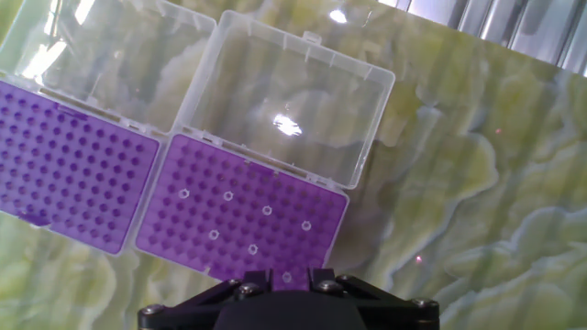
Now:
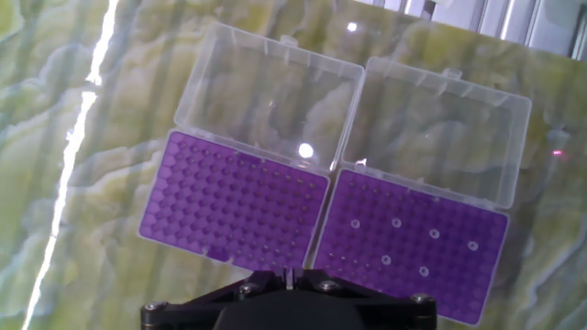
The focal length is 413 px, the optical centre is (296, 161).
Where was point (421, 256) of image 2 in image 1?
[252, 233]
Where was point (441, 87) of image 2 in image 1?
[306, 53]
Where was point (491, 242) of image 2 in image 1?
[327, 223]
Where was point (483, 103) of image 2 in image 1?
[352, 73]
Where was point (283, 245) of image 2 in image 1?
[106, 211]
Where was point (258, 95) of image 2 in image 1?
[108, 45]
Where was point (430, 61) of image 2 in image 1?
[298, 22]
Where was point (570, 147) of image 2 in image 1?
[441, 126]
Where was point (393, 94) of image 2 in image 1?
[256, 55]
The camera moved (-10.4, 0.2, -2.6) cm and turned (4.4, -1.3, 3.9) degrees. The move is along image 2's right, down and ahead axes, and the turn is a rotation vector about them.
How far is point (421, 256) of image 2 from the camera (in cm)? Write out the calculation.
Same point in image 1: (252, 233)
Lens distortion: small
Without the rotation = (252, 233) rotated by (-4.4, 1.3, -3.9) degrees = (267, 269)
Disparity in x = 267 − 421 = -154 px
Pixels from centre = 267 − 296 = -29 px
Depth = (focal length × move right − pixels from centre × move ahead) / disparity = (413 × (-10.4) − (-29) × (-2.6)) / (-154) = (-4295.2 − 75.4) / (-154) = -4370.6 / (-154) = 28.4 cm
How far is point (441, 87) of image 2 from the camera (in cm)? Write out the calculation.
Same point in image 1: (306, 53)
Lens distortion: small
Without the rotation = (306, 53) rotated by (-4.4, 1.3, -3.9) degrees = (309, 85)
Disparity in x = 309 − 441 = -132 px
Pixels from centre = 309 − 296 = 13 px
Depth = (focal length × move right − pixels from centre × move ahead) / disparity = (413 × (-10.4) − 13 × (-2.6)) / (-132) = (-4295.2 − (-33.8)) / (-132) = -4261.4 / (-132) = 32.3 cm
